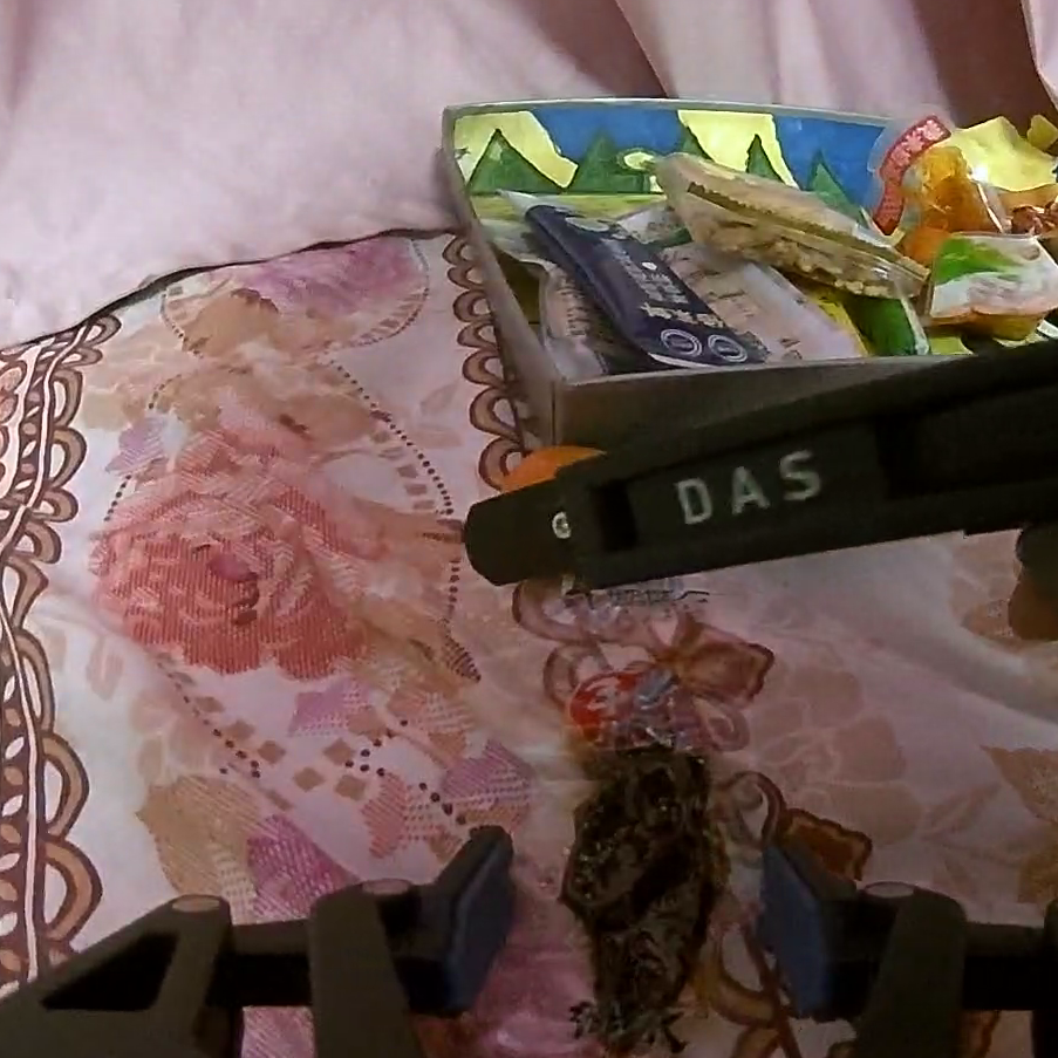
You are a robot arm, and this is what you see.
Do you know how wide the dark snack packet is?
Answer:
Around 2.7 centimeters, I'd say.
Camera distance of the floral bedspread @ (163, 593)?
Answer:
It's about 18.3 centimeters away.
How far away does the grey tray sit from the point where this was shot?
Answer:
Close to 21.1 centimeters.
